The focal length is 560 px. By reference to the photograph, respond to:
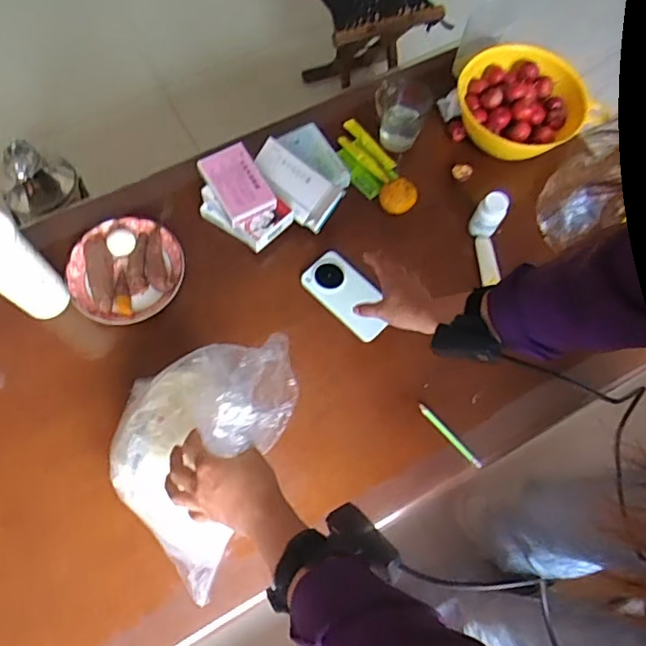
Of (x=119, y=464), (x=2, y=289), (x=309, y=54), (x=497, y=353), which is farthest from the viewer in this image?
(x=309, y=54)

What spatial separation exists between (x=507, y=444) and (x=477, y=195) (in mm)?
370

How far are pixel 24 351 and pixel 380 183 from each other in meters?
0.571

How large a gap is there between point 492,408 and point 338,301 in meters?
0.255

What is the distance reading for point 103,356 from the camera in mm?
771

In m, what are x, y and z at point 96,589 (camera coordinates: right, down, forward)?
(-0.277, 0.326, 0.679)

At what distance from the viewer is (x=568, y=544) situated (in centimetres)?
68.1

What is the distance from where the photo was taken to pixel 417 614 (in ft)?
1.107

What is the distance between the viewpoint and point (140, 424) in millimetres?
611

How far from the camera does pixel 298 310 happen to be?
79.8 centimetres

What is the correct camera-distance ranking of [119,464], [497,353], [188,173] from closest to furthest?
[497,353], [119,464], [188,173]

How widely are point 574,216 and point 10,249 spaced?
0.736 meters

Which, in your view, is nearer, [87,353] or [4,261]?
[4,261]

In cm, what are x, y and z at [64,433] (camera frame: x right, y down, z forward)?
(-35.1, 15.0, 75.5)

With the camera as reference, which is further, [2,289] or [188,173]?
[188,173]

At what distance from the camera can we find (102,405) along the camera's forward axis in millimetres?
764

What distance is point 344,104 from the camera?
0.893 metres

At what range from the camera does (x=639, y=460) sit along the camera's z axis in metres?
0.601

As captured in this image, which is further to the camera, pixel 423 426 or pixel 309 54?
pixel 309 54

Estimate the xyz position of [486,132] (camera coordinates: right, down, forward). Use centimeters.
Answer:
(24.0, -28.0, 81.6)

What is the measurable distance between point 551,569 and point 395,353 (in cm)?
37.3

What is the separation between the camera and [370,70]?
131.1cm

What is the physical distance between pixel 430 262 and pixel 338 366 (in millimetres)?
212
